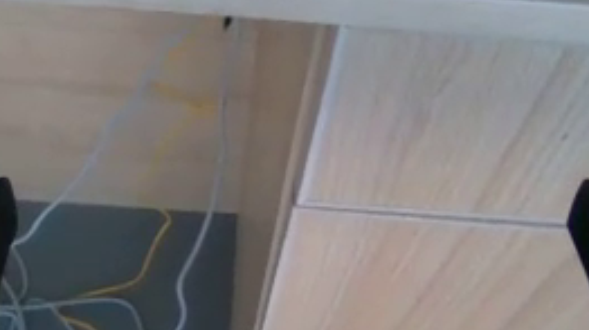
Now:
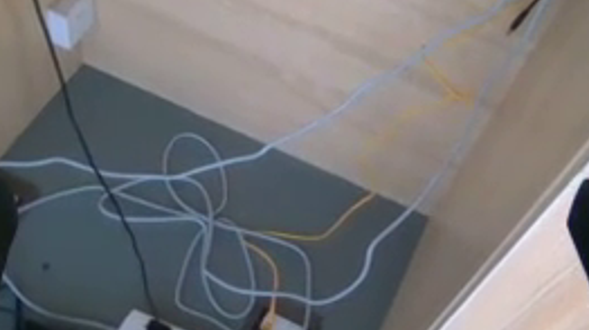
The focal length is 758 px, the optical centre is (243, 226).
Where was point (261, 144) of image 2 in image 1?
[45, 204]
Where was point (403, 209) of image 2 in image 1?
[203, 218]
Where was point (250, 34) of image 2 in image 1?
out of view
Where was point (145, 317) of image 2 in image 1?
out of view
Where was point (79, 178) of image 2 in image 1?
out of view
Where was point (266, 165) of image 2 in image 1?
[55, 223]
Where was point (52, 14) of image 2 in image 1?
out of view
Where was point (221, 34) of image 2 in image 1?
out of view
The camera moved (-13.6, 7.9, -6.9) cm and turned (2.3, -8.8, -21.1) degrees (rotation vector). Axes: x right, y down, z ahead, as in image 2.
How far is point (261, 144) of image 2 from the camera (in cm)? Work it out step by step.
Match in image 1: (45, 204)
Lens distortion: small
Without the rotation = (45, 204) rotated by (-2.3, 8.8, 21.1) degrees = (178, 187)
Shift in x = 178 - 261 = -83 px
Pixels from centre = 178 - 243 = -65 px
Depth = (focal length · move right - pixels from centre · move ahead) / shift = (758 · (-13.6) - (-65) · (-6.9)) / (-83) = (-10308.8 - 448.5) / (-83) = -10757.3 / (-83) = 129.6 cm
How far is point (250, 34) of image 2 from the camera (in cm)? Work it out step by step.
Match in image 1: out of view, so can't triangulate
Depth ≈ 112.9 cm
